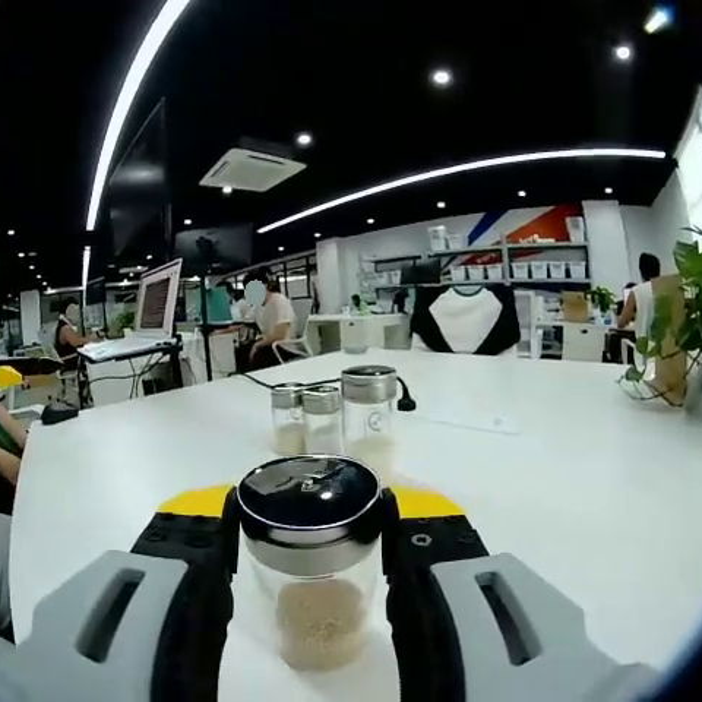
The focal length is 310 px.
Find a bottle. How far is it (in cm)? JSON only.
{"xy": [369, 386], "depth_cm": 26.9}
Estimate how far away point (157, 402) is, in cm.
63.2
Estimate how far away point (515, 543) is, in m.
0.167
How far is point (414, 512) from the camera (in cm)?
8.1
